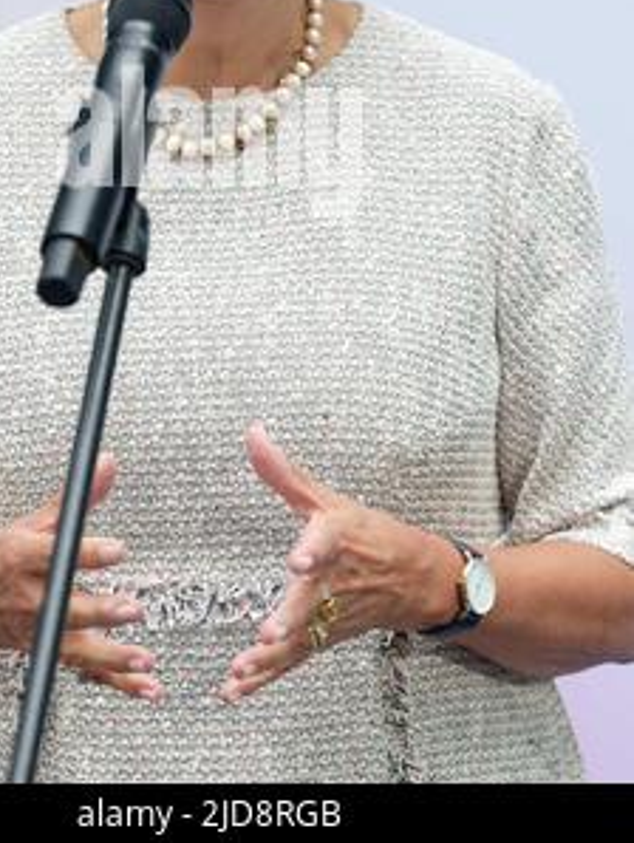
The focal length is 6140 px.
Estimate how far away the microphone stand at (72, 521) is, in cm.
305.5
